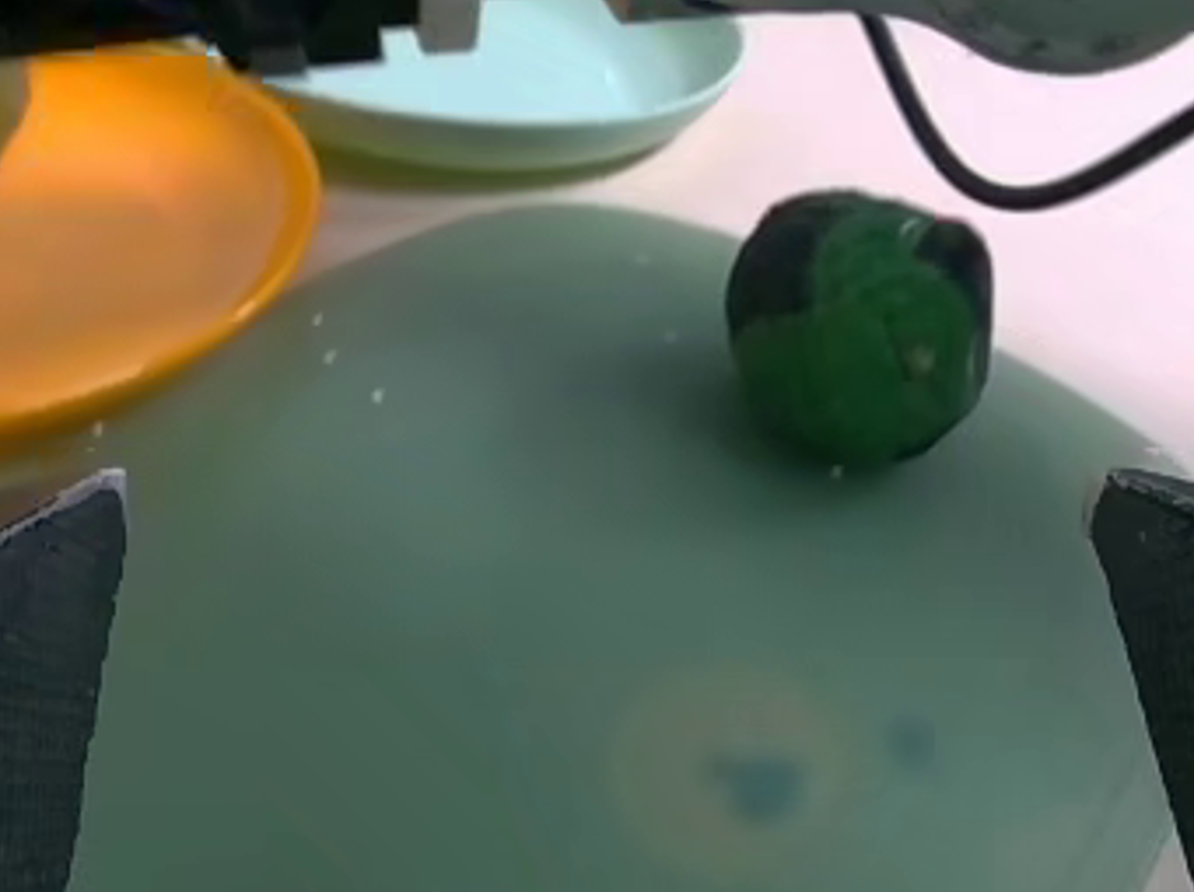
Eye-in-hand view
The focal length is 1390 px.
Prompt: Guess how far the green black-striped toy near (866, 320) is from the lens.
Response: 0.266 m

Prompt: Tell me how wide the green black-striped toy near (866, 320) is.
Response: 0.052 m

